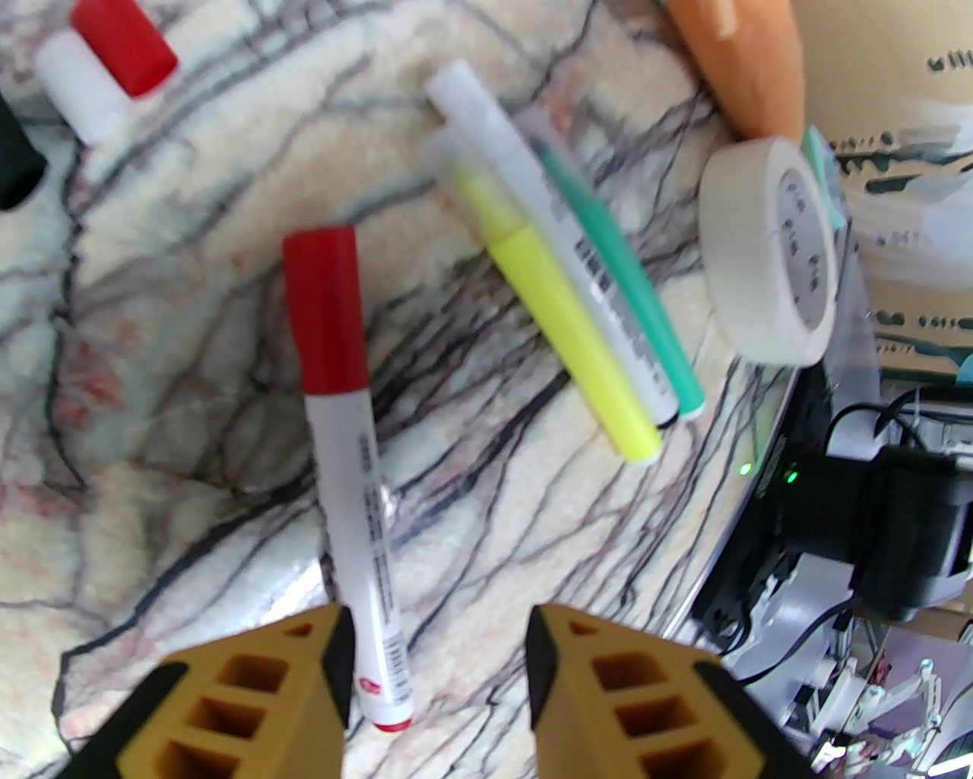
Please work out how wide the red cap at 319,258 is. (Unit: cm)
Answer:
about 1.7 cm
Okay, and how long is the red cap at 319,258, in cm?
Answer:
about 3.7 cm
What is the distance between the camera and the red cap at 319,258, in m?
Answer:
about 0.108 m
